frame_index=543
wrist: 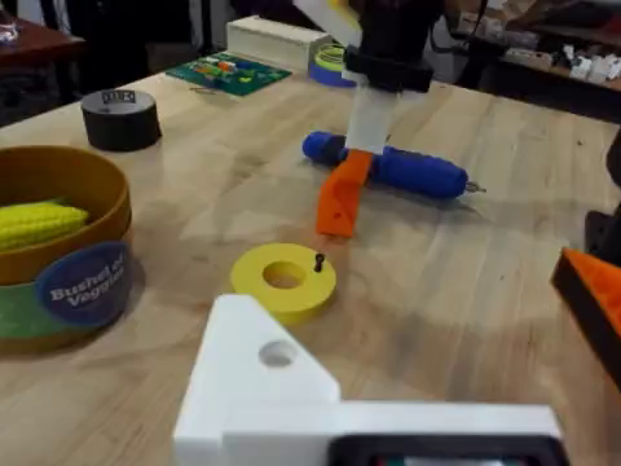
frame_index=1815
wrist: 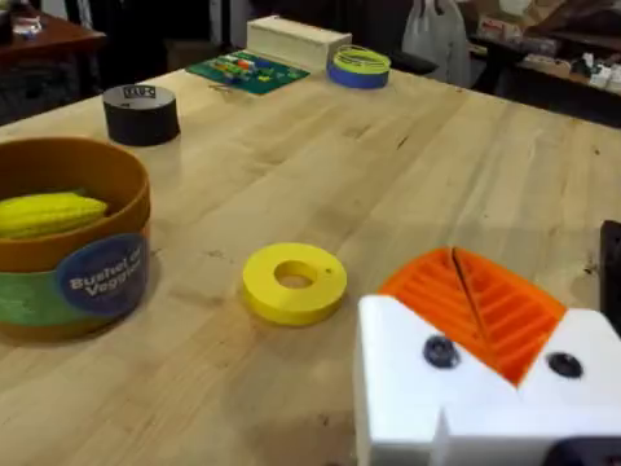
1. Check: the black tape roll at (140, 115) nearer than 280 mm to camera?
no
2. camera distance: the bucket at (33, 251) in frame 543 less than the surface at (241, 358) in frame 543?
no
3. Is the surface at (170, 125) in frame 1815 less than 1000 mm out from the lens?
yes
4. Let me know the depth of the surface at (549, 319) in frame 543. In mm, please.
roughly 403 mm
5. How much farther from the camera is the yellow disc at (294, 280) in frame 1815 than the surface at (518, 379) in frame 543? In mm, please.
70 mm
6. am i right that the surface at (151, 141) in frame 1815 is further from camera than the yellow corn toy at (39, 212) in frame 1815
yes
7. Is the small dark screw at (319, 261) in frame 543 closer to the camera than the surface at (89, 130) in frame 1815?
yes
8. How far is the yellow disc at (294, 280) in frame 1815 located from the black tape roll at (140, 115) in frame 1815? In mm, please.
roughly 306 mm
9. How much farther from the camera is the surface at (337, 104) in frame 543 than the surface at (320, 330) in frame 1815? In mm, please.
411 mm
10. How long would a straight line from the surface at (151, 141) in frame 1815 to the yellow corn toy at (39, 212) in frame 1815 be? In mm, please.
roughly 268 mm
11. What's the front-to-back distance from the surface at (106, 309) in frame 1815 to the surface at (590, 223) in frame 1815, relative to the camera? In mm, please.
roughly 206 mm
